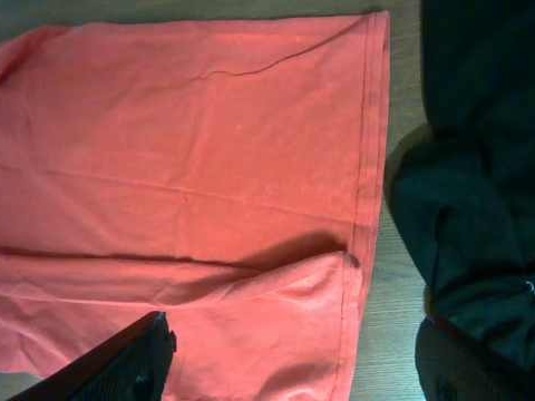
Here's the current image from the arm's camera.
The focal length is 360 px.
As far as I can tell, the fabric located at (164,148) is 333 millimetres from the camera.
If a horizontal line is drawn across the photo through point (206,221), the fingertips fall below it.
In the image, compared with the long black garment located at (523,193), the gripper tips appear lower.
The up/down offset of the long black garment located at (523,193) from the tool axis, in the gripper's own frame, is 39 millimetres down.
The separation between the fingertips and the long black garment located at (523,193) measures 255 millimetres.
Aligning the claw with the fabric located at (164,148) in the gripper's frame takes 121 millimetres to the left and 25 millimetres down.
